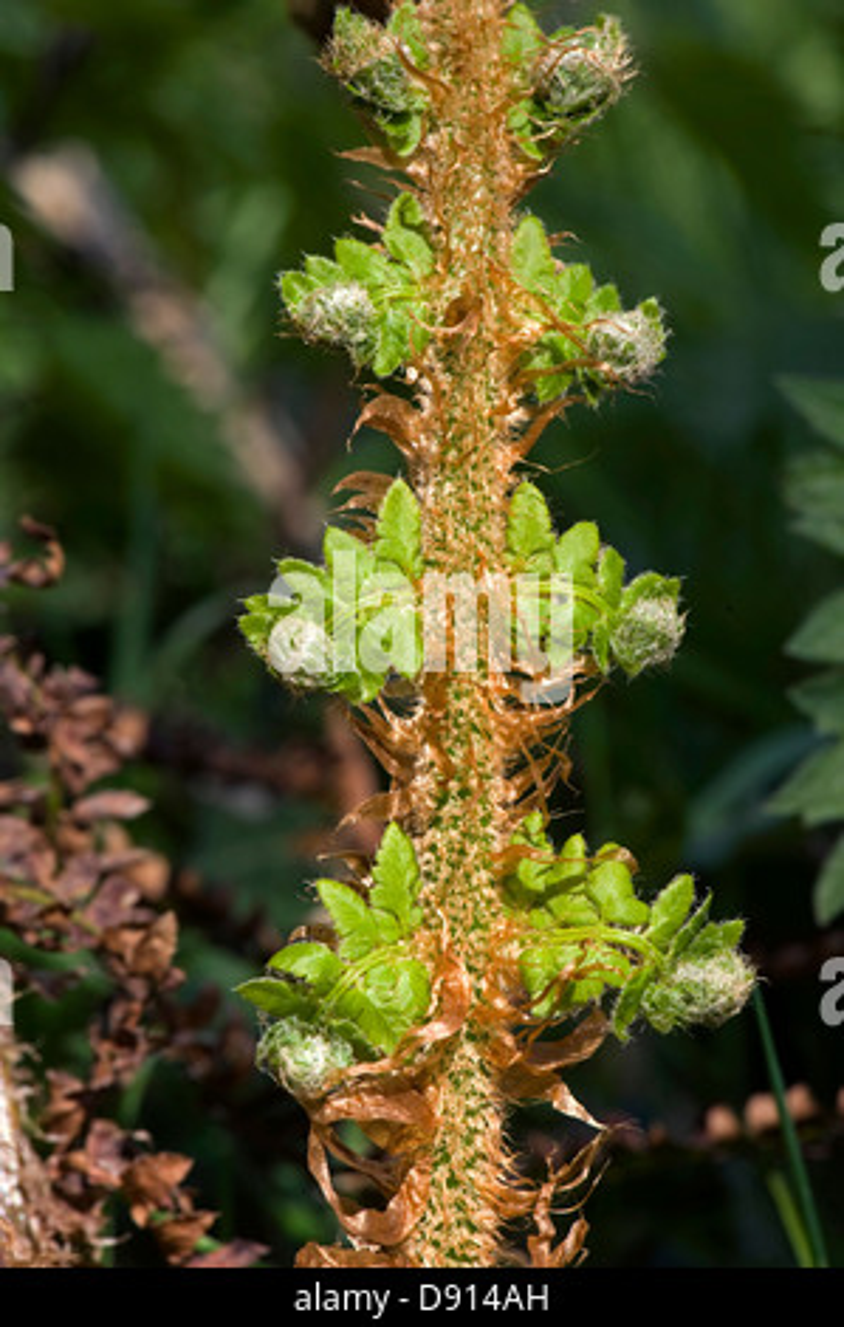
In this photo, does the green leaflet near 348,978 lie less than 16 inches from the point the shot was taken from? Yes.
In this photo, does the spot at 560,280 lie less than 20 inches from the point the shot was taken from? Yes.
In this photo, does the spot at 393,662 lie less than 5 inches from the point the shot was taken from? No.
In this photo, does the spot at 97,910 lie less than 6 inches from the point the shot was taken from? No.
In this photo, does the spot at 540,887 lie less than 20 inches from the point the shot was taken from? Yes.
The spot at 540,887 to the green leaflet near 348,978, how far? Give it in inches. 0.9
